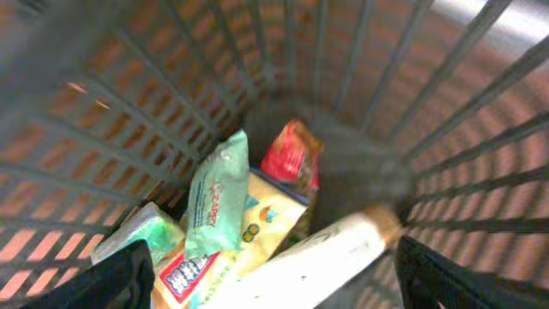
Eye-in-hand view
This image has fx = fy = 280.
Query: left or right: the green packet at (216, 202) position relative to gripper in the image?
Result: Left
Query: Do the gripper's fingertips sit more than 11 in away from the yellow pack at (270, 215), measured in a straight line? True or false?
Result: False
